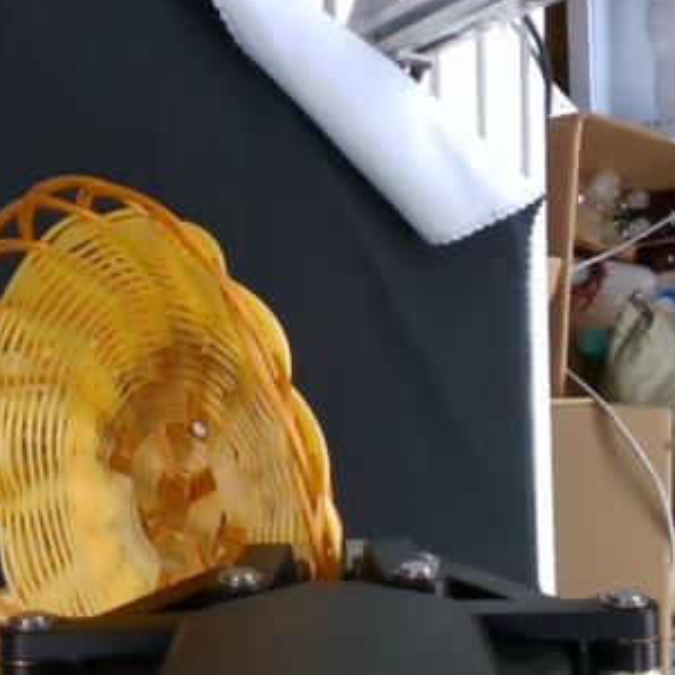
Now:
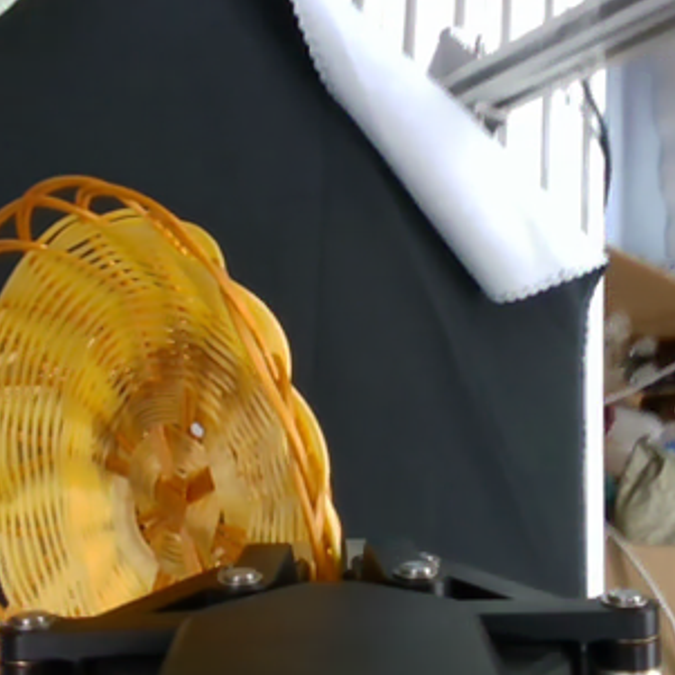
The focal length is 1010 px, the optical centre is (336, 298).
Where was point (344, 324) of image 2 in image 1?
[278, 288]
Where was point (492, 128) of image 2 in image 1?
[417, 74]
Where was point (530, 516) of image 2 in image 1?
[475, 447]
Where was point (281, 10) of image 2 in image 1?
out of view
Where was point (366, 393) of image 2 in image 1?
[305, 353]
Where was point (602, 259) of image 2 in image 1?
[536, 194]
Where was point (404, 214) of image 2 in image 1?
[334, 168]
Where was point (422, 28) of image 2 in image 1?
out of view
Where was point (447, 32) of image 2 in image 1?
out of view
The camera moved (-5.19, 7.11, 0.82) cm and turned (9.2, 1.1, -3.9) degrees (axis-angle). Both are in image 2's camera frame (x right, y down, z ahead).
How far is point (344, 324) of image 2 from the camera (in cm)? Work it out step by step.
Same point in image 1: (278, 288)
Lens distortion: small
With the camera's turn undone = (278, 288) rotated by (-9.2, -1.1, 3.9) degrees = (253, 447)
Shift in y = 447 - 324 = 123 px
Pixels from centre = 447 - 298 = 149 px
Depth = (focal length * move down - pixels from centre * move ahead) / shift = (1010 * 7.11 - 149 * 0.82) / 123 = (7181.1 - 122.18) / 123 = 7058.92 / 123 = 57.4 cm
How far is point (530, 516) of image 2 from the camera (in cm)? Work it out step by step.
Same point in image 1: (475, 447)
Lens distortion: small
With the camera's turn undone = (475, 447) rotated by (-9.2, -1.1, 3.9) degrees = (444, 626)
Shift in y = 626 - 516 = 110 px
Pixels from centre = 626 - 298 = 328 px
Depth = (focal length * move down - pixels from centre * move ahead) / shift = (1010 * 7.11 - 328 * 0.82) / 110 = (7181.1 - 268.96) / 110 = 6912.14 / 110 = 62.8 cm
